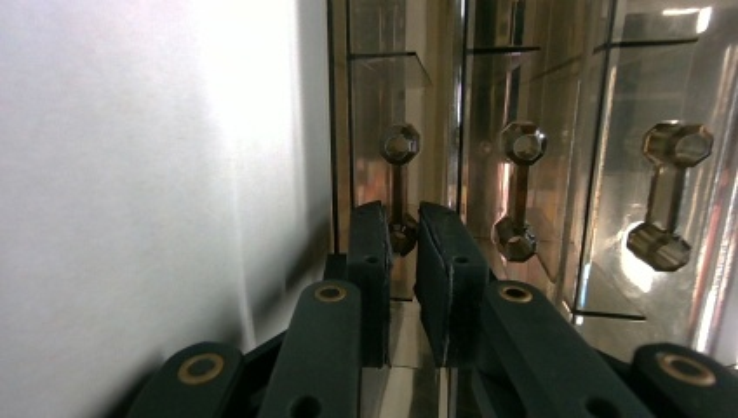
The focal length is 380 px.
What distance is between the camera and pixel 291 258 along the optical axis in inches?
3.39

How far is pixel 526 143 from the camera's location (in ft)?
0.264

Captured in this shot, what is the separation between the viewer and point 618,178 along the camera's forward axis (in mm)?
87

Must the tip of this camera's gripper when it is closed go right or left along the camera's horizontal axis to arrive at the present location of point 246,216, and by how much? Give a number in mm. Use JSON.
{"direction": "left", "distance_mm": 31}

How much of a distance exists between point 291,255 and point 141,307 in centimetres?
4.3

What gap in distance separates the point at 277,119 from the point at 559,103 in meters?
0.062

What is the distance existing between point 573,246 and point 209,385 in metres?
0.083

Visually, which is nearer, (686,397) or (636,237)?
(686,397)

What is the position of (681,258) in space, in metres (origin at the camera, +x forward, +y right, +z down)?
(0.077, 0.065, 0.010)

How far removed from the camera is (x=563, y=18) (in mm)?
81

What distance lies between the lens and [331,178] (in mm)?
99

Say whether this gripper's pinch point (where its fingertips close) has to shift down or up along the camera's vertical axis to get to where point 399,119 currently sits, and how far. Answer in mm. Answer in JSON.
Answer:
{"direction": "up", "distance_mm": 29}

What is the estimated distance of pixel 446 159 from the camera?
9.3 cm

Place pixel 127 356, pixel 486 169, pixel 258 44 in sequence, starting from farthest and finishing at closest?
pixel 486 169 → pixel 258 44 → pixel 127 356

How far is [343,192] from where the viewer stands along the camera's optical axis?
3.92 inches

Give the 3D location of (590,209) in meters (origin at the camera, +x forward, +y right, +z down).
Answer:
(0.088, 0.052, 0.000)

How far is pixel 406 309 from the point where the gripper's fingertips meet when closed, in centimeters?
2.3

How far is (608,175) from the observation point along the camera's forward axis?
0.086 m

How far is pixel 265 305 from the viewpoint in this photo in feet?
0.249

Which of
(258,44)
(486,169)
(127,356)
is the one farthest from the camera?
(486,169)

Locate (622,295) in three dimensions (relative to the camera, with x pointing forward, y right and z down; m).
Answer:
(0.091, 0.061, 0.021)

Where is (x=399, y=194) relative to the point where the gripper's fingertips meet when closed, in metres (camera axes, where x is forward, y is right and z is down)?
(-0.020, -0.001, -0.010)

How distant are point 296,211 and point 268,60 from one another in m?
0.033

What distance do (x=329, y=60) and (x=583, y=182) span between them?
0.067m

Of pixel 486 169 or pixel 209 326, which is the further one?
pixel 486 169

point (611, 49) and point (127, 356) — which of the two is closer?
point (127, 356)
